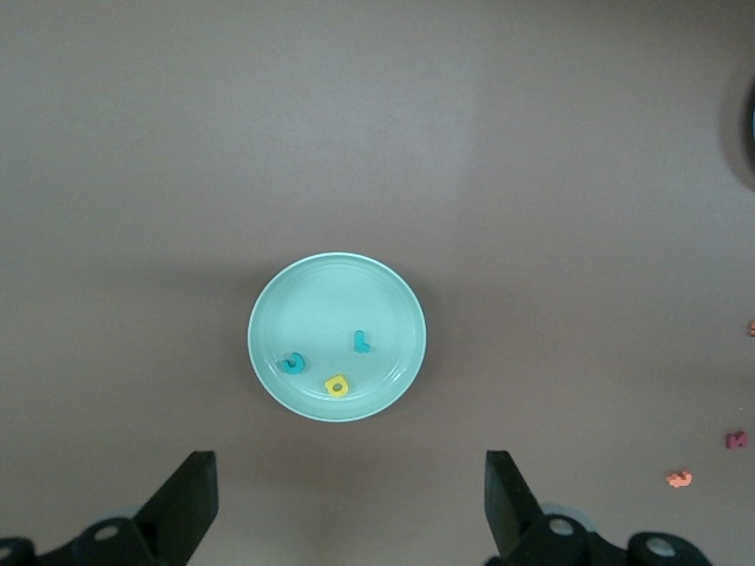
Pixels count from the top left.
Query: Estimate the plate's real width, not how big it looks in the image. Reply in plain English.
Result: Maybe 19.7 cm.
